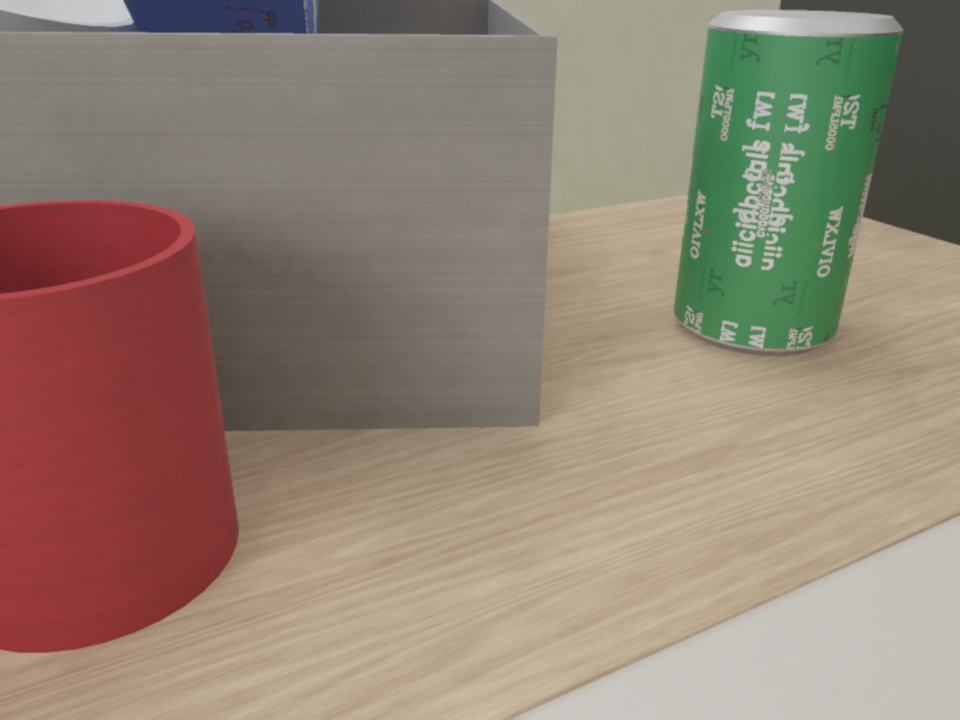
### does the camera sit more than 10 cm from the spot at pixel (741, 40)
yes

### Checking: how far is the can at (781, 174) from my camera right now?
Estimated at 28.6 cm.

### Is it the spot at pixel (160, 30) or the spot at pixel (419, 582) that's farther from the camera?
That's the spot at pixel (160, 30).

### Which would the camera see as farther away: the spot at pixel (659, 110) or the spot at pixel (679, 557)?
That's the spot at pixel (659, 110).

